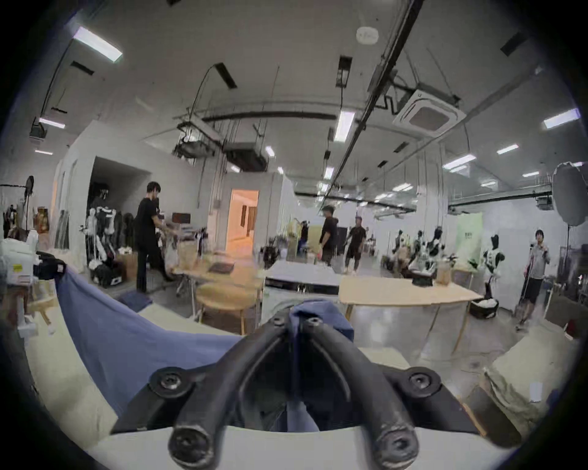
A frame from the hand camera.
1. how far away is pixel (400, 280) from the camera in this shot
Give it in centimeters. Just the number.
183.4
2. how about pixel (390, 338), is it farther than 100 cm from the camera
Yes
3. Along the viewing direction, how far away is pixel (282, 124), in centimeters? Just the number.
592.8
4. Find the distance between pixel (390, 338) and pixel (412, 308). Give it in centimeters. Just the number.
133.9
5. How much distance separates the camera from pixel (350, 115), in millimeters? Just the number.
2646
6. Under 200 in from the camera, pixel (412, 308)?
Yes
